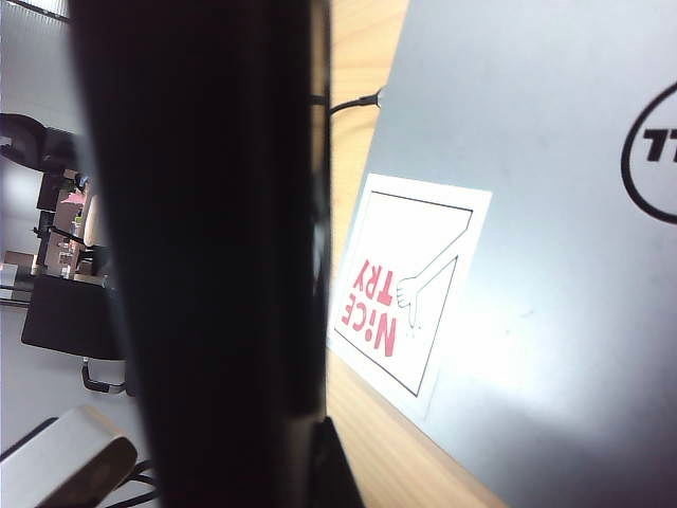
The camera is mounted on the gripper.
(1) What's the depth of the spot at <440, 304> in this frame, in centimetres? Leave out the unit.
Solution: 18.9
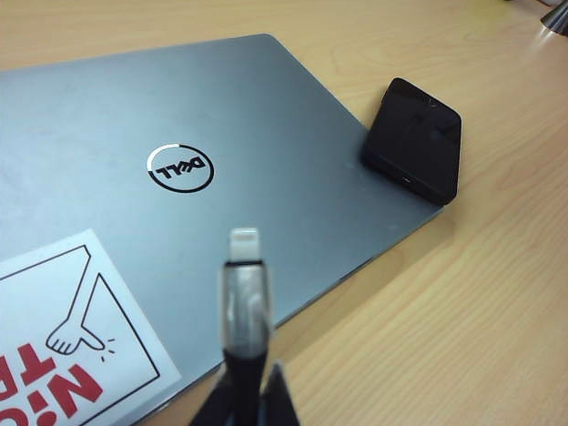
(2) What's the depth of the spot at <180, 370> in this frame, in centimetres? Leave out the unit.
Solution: 19.0
